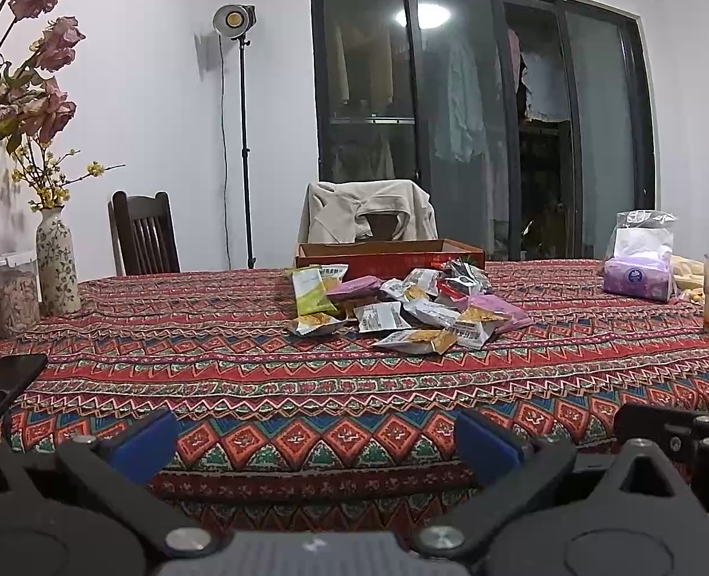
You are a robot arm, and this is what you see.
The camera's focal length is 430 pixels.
Looking at the surface at (551, 63) and the surface at (601, 47), what sits nearer the lens is the surface at (601, 47).
From the viewpoint, the surface at (586, 236) is farther than the surface at (224, 508) by approximately 2.30 m.
In camera coordinates, the surface at (190, 275) has a depth of 0.97 m.
Measured in 3D, the distance from the surface at (288, 94) to the surface at (601, 47) is 2.19 m.
Of the surface at (471, 390) and the surface at (288, 94), the one in front from the camera's view is the surface at (471, 390).
A straight line from the surface at (586, 236) to the surface at (224, 508) would be 2.86 m long.
